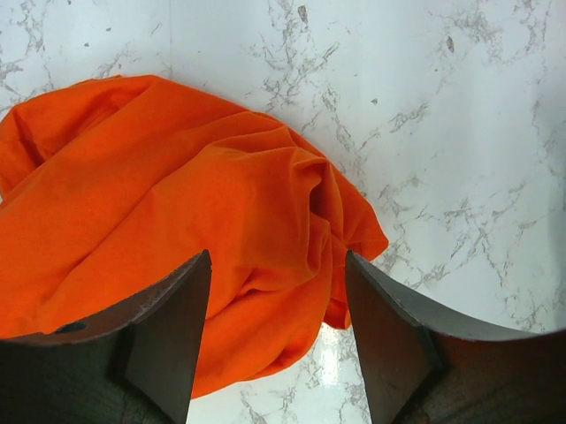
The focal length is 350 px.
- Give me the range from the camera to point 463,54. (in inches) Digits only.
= 11.5
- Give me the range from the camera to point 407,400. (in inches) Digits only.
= 3.1
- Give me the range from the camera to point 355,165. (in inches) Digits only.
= 11.7
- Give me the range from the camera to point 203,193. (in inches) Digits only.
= 9.3
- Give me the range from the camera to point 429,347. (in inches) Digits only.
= 2.6
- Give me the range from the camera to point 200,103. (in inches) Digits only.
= 10.7
